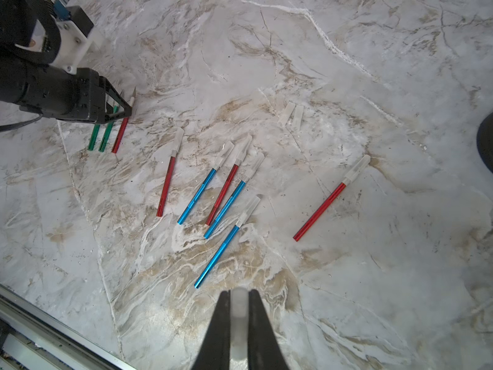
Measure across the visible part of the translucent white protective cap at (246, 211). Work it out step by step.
Real size ~ 4.8 cm
Edge pixels: (237, 226), (257, 196)
Size in the image = sqrt((257 - 237)**2 + (226 - 196)**2) = 36 px
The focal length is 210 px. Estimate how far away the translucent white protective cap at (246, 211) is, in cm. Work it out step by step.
Distance from the camera = focal length * real size / size in the image = 210 * 4.8 / 36 = 28.0 cm
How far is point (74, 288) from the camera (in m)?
0.328
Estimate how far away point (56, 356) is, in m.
0.304
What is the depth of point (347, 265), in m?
0.250
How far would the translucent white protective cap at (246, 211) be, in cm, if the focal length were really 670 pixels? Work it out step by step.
Distance from the camera = focal length * real size / size in the image = 670 * 4.8 / 36 = 89.3 cm
